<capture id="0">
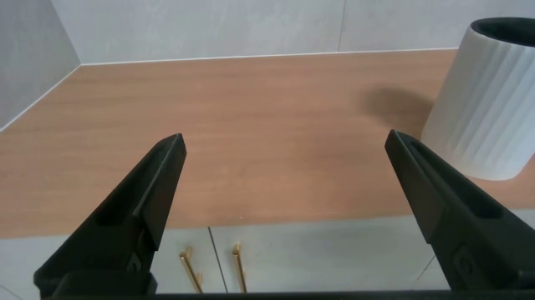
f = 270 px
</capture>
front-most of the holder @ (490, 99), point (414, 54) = The holder @ (490, 99).
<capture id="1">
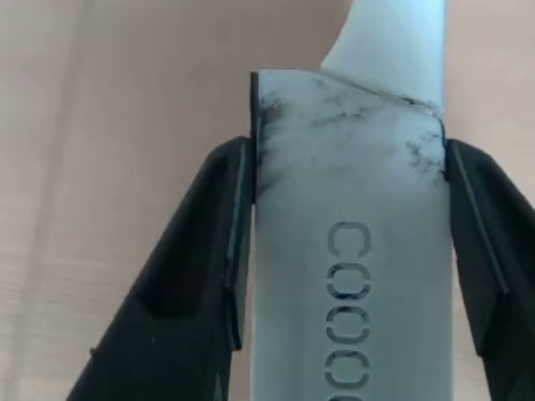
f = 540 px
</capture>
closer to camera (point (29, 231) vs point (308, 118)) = Point (308, 118).
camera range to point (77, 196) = 206 mm.
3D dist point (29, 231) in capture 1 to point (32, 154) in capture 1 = 30 mm.
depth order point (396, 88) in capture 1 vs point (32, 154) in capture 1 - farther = Point (32, 154) in capture 1.
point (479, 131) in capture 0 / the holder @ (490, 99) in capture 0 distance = 49 mm.
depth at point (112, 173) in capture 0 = 433 mm.
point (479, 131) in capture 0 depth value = 379 mm.
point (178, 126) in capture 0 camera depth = 531 mm.
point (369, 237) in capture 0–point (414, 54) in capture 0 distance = 656 mm.
